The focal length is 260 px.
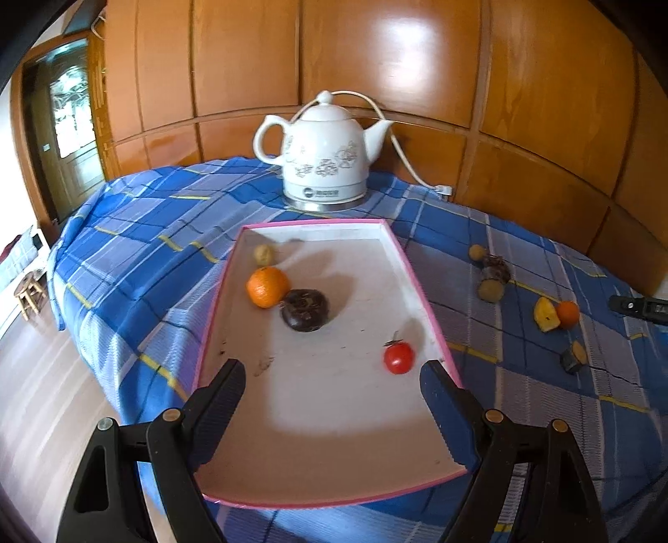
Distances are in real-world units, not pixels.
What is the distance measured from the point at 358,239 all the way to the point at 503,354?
0.743ft

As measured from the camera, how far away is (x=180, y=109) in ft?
1.864

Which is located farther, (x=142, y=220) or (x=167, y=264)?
(x=142, y=220)

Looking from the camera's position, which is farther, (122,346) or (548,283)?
(548,283)

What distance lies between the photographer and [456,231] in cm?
37.9

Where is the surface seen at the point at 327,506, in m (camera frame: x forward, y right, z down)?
(0.107, -0.003, 0.121)

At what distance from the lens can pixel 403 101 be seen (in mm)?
396

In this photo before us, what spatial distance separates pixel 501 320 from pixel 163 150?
111.3cm

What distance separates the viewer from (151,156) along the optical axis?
2.469 feet

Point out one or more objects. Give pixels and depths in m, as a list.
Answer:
- tomato (399, 357): 0.186 m
- dark fruit (305, 310): 0.215 m
- small pale fruit (264, 254): 0.278 m

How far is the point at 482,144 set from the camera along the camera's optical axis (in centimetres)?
38.7

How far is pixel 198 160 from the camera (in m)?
0.693

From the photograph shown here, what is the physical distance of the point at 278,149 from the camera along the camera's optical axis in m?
0.584

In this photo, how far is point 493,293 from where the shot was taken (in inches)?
10.05

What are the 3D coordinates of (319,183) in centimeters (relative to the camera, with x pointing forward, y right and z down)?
(37.1, -2.0, -16.5)

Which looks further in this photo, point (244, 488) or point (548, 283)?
point (548, 283)

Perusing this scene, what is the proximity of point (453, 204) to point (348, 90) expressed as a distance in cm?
32.8

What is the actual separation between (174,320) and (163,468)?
219 mm
